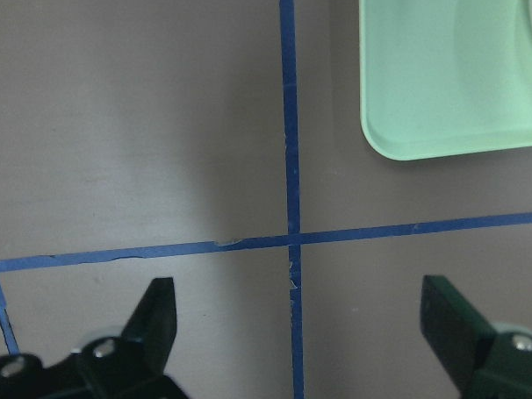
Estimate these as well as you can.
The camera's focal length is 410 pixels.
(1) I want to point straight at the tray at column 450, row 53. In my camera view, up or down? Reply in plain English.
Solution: It has to go up to point at the tray.
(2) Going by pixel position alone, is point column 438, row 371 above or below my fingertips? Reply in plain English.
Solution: Point column 438, row 371 appears below the fingertips in the 2D image.
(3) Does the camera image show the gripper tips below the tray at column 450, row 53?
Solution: Yes.
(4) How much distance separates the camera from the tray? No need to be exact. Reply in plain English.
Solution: Somewhere near 0.29 metres.
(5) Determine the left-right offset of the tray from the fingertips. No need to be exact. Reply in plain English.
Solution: 0.12 metres right or so.
